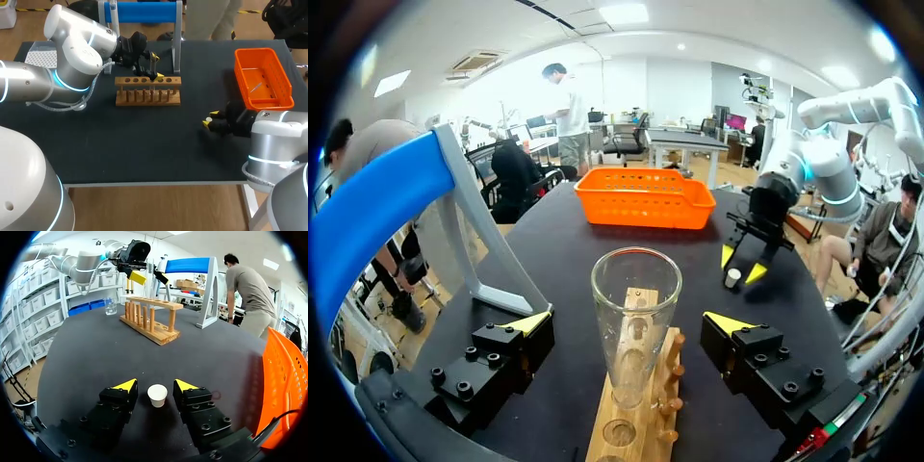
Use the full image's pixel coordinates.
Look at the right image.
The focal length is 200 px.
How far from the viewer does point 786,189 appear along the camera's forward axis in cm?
22.6

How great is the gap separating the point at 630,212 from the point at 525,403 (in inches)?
14.91

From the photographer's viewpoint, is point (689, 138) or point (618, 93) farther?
point (618, 93)

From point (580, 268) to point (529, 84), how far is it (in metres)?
5.705

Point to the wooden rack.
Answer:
(646, 424)

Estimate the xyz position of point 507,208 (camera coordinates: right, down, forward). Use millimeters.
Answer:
(-715, -197, 1084)

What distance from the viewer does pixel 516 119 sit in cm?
258.4

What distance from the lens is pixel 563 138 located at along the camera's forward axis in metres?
1.771

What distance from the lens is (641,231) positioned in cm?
42.9

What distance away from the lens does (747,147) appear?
11.829 feet

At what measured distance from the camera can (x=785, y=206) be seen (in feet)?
0.760

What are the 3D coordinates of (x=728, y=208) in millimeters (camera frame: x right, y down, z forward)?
(288, -91, 515)

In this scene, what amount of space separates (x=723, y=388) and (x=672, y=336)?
0.316 feet

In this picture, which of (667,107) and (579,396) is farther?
(667,107)

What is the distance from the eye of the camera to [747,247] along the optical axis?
380 millimetres

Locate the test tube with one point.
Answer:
(636,289)

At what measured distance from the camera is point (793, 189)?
0.246m

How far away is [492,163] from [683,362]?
1.277 m
